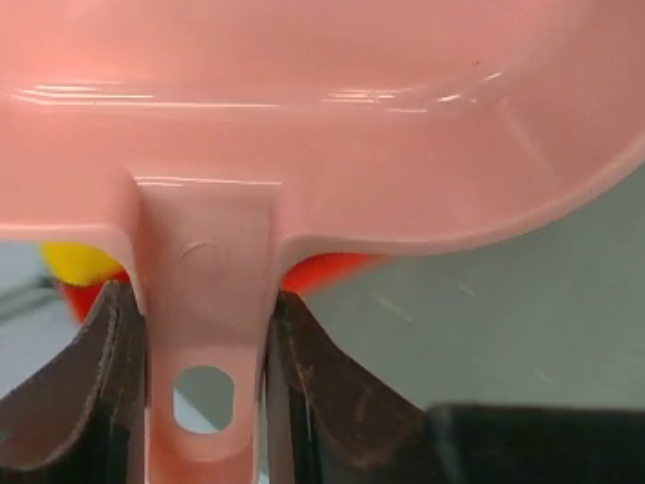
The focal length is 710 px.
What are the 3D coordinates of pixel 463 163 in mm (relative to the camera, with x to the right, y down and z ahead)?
(23, -13, 122)

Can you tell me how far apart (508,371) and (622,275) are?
103mm

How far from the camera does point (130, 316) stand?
0.119m

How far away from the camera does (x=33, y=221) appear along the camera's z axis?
105mm

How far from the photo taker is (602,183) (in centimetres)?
11.0

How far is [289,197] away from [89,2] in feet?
0.149

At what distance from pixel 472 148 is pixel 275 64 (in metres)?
0.036

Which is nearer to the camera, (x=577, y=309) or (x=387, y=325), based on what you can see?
(x=577, y=309)

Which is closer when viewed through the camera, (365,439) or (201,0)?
(365,439)

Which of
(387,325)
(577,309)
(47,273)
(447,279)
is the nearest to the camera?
(577,309)

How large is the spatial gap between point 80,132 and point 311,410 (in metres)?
0.065

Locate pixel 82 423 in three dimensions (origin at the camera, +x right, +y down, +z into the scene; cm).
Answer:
(-2.6, 2.0, 7.5)

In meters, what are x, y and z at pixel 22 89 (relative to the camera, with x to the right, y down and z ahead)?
(-0.053, -0.027, 0.118)

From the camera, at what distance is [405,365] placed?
546mm

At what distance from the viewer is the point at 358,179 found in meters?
0.120

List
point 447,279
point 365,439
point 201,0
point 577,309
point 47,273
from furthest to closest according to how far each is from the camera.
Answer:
point 47,273 → point 447,279 → point 577,309 → point 201,0 → point 365,439

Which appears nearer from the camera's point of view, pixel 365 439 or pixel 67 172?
pixel 365 439

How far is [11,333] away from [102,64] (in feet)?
2.442

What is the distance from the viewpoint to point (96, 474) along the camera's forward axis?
70 mm

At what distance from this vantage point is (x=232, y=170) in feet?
0.378

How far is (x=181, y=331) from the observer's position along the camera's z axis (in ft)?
0.416

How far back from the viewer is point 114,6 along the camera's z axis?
110 mm

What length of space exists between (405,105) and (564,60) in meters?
0.026
